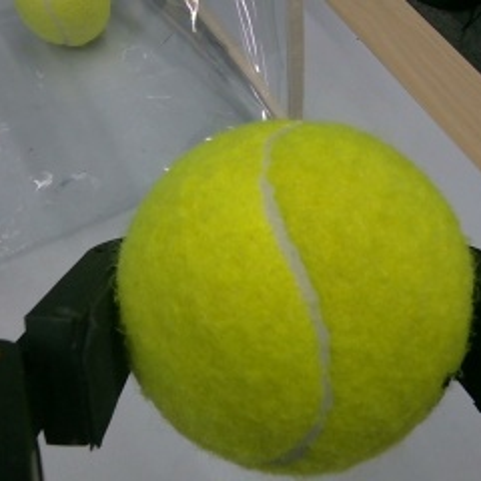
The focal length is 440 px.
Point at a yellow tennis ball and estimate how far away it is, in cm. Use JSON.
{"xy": [295, 271], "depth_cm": 6.3}
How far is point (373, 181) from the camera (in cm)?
6.9
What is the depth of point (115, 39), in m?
0.343
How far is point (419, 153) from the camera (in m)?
0.319
